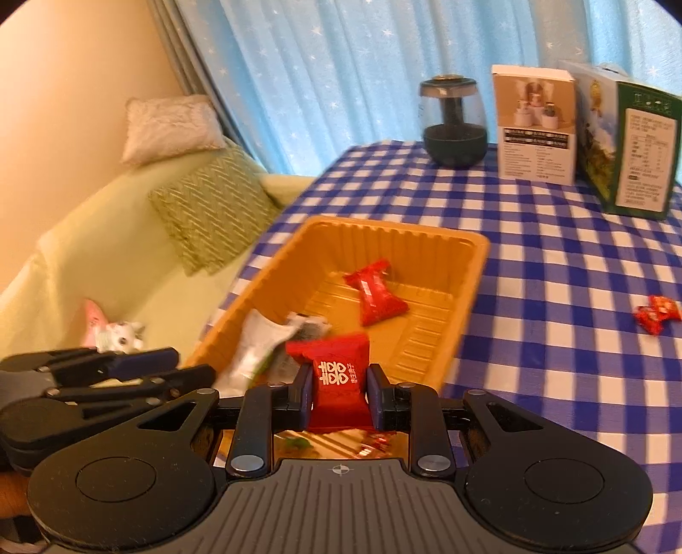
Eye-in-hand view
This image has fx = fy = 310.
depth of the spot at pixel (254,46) ~86.4 cm.
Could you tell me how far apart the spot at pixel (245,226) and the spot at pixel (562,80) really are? ~107.2 cm.
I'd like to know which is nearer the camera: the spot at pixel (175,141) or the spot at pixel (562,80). The spot at pixel (562,80).
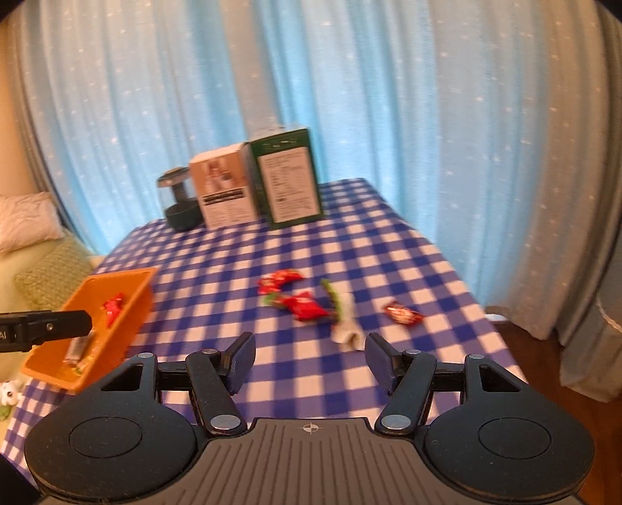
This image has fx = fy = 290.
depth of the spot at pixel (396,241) ~50.7 cm.
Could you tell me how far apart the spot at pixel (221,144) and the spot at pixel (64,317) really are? ~89.9 cm.
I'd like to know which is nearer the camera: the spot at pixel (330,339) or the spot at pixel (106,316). The spot at pixel (330,339).
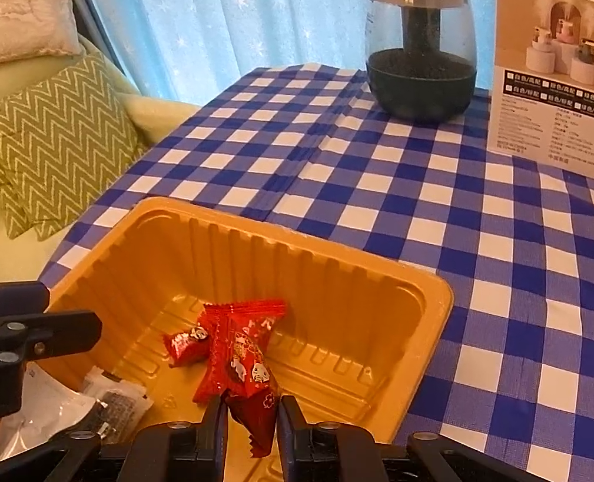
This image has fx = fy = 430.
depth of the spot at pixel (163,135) ~107.3 cm.
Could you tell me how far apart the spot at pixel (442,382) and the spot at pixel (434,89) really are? ~31.4 cm.
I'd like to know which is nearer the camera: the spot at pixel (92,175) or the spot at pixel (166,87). The spot at pixel (92,175).
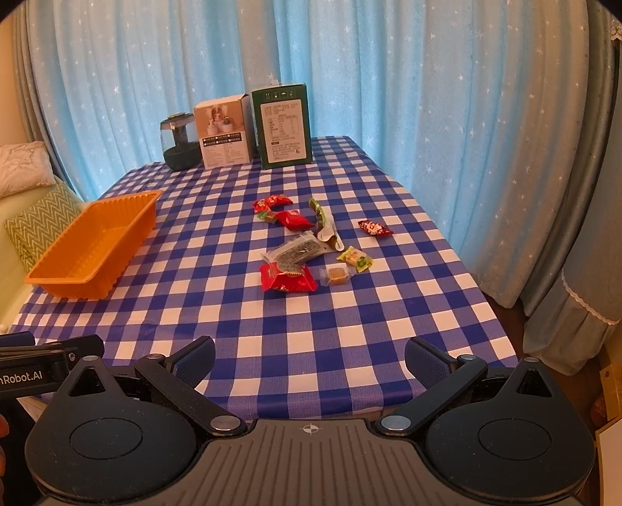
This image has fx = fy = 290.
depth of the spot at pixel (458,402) ~6.5 cm.
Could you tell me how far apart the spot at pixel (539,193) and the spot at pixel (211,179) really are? ~115.6 cm.
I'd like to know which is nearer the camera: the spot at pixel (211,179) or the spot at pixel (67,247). The spot at pixel (67,247).
